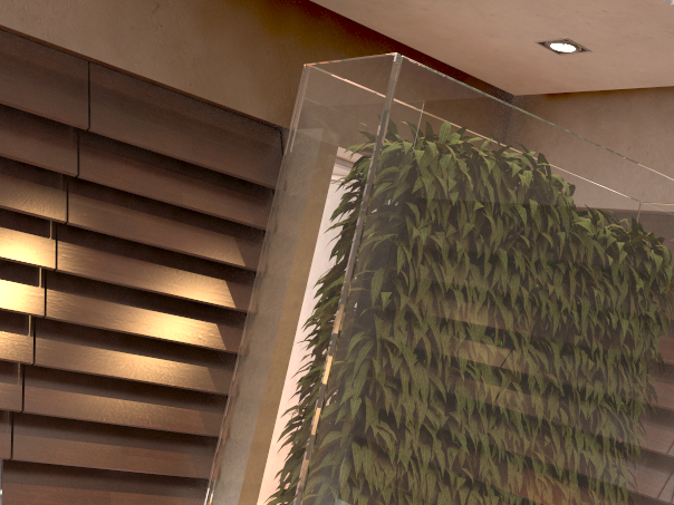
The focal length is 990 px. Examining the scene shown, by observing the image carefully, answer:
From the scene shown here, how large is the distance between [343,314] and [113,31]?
224cm

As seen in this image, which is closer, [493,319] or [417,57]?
[493,319]

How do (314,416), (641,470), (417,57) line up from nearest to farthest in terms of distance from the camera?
(314,416) < (641,470) < (417,57)

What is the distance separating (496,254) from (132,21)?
2179mm

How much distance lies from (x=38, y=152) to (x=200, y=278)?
908 millimetres

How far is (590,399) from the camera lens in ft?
9.09

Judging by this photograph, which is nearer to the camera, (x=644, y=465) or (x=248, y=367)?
(x=248, y=367)

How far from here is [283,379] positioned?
2.29 m

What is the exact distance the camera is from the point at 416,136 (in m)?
2.29

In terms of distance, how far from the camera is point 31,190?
379 centimetres

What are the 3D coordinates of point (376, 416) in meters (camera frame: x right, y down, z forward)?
(0.09, 0.38, 2.29)

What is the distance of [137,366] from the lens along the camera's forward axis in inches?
162

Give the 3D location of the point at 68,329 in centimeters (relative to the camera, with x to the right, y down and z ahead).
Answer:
(-109, 31, 396)

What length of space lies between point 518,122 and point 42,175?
2.10 meters

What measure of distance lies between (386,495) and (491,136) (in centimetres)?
90

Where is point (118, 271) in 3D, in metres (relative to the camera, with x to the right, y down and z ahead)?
(-0.89, 0.08, 4.01)

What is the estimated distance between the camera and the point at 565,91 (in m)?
4.81

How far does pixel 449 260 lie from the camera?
2.39 m

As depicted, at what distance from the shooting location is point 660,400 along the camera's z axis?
117 inches

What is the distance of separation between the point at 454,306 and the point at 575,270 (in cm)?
45

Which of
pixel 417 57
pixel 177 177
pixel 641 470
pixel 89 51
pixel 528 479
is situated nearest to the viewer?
pixel 528 479

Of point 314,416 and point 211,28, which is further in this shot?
point 211,28

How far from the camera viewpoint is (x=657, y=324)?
2.93 metres
